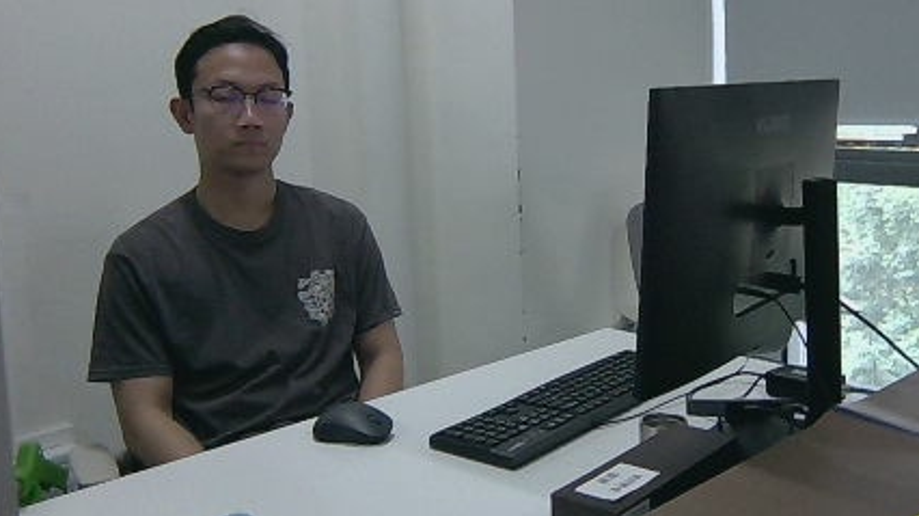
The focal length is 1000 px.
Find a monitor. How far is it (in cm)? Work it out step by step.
Position in the image: (730, 210)
Opposite edges: (738, 354), (747, 85)
Span in pixels = √((747 − 738)² + (354 − 85)²) = 269 px
True span ≈ 30.5 cm
Depth = focal length × true span / span in pixels = 1000 × 30.5 / 269 = 113.4 cm
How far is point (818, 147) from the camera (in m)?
1.29
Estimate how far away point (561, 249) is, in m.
2.43
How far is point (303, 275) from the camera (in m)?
1.65
